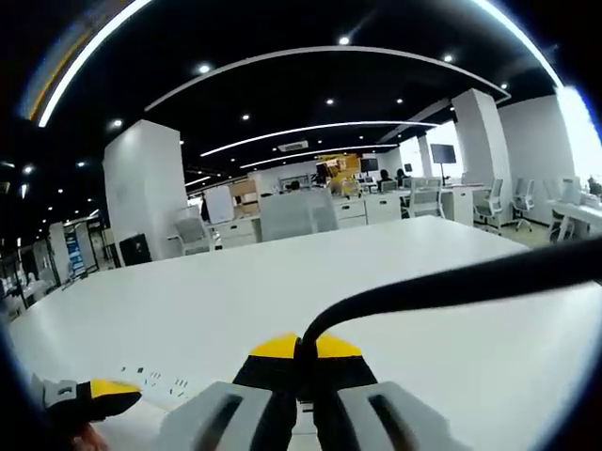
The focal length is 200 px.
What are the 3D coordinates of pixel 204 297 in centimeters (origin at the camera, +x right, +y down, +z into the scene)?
(-18.9, 11.2, 33.2)

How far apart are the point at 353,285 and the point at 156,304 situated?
0.387 m

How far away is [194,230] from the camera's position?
6.573 feet

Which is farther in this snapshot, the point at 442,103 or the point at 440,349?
the point at 442,103

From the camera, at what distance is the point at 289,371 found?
0.247 feet

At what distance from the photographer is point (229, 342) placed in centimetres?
20.3

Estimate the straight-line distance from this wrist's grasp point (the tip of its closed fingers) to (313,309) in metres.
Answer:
0.131

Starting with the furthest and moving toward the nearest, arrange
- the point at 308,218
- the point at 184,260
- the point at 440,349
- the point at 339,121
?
the point at 339,121 → the point at 308,218 → the point at 184,260 → the point at 440,349

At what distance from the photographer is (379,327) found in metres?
0.191

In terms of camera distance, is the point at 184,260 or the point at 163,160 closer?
the point at 184,260

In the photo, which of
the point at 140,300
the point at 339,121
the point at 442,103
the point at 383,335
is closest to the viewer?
the point at 383,335

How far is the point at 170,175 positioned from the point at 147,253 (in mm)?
1248

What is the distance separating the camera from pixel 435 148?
2.673m

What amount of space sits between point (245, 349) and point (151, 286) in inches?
16.68

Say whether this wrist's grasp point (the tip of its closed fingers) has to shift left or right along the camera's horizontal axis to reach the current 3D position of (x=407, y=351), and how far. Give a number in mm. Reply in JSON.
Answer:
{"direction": "right", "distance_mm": 85}

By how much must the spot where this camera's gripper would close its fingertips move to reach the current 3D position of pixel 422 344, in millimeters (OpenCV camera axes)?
(104, 47, 19)

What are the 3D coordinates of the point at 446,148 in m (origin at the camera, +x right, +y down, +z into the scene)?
(2.574, -1.629, 2.637)

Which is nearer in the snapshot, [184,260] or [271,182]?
[184,260]

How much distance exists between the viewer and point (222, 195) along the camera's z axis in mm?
1992

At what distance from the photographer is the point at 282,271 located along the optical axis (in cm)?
40.8

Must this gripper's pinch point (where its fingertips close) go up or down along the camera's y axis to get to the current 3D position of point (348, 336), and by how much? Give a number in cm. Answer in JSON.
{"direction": "down", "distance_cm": 4.8}

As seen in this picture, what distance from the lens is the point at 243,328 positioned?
0.230 metres

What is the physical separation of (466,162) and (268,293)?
551.6 centimetres

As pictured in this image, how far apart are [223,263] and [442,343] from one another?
1.754 ft

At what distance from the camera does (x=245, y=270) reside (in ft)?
1.476

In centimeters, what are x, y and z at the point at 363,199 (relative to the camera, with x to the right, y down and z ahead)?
(61.3, -40.3, 195.7)

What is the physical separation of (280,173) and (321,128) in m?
1.585
